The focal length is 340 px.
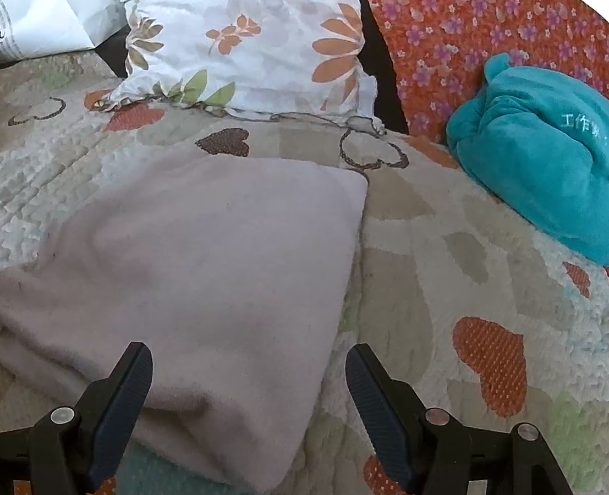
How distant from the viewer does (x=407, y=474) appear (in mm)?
62

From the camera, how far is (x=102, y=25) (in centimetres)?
51.7

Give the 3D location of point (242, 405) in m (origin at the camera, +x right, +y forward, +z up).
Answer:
(-0.025, 0.132, -0.067)

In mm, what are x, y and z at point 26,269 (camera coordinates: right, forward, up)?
(-176, 162, -13)

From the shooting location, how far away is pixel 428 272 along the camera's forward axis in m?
0.29

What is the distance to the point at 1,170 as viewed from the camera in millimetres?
288

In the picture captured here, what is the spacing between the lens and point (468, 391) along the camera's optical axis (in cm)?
20.7

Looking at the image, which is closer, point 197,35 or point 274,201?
point 274,201

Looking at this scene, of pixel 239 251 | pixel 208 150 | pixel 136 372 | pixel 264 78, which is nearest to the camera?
pixel 136 372

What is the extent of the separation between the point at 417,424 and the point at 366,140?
0.44 metres

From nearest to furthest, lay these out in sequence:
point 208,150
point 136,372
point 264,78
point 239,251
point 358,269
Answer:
point 136,372, point 239,251, point 358,269, point 208,150, point 264,78

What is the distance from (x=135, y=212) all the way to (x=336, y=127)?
34.1 cm

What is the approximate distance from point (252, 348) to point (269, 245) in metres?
0.07

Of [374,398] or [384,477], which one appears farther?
[384,477]

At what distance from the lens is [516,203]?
392mm

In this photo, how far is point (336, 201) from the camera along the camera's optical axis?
0.898 ft

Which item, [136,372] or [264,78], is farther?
[264,78]

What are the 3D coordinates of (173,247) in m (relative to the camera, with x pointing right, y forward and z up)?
(-0.081, 0.199, 0.000)

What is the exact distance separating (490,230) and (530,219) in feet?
0.30

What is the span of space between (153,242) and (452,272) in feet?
0.84

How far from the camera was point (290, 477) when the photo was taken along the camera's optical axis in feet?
0.48

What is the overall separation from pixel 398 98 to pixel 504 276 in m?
0.36

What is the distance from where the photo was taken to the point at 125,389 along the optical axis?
0.250 feet
